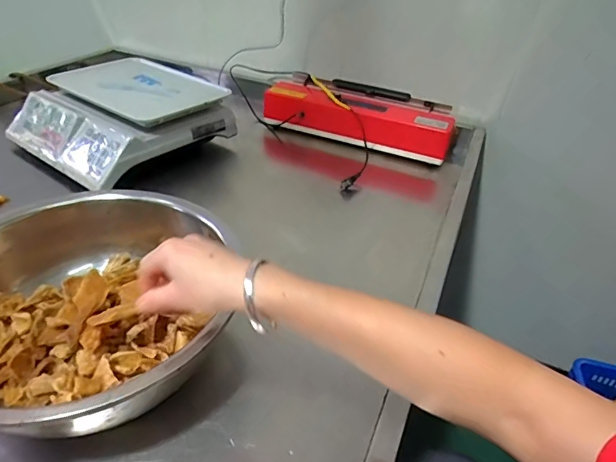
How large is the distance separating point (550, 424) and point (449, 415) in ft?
0.232

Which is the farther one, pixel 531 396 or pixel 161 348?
pixel 161 348

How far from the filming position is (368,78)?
3.849ft

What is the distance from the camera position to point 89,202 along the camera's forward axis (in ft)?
2.014

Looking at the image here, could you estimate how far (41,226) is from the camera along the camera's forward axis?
0.603 meters

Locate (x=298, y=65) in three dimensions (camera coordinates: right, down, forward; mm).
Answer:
(-24, -438, 1186)

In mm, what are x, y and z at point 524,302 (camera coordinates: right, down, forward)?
(663, 218, 1371)

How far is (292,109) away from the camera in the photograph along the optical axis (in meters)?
1.064

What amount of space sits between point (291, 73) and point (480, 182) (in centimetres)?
59.1

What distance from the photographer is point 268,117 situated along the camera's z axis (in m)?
1.109

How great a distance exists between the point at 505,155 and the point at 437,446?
834 millimetres

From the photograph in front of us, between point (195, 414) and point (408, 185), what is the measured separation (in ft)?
2.299

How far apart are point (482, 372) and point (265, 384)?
0.275 meters

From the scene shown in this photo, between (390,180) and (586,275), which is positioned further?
(586,275)

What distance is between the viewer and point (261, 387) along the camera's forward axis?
51.5 cm

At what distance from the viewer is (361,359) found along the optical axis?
361 millimetres

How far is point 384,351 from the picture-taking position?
1.135 ft

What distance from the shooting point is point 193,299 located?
1.203 ft

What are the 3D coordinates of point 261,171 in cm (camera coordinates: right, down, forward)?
(-11.6, -14.9, 112.1)

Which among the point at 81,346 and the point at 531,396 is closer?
the point at 531,396

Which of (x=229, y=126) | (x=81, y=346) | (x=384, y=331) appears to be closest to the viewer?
(x=384, y=331)

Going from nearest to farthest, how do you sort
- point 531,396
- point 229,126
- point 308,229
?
point 531,396
point 229,126
point 308,229

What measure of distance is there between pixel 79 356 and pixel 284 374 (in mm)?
224
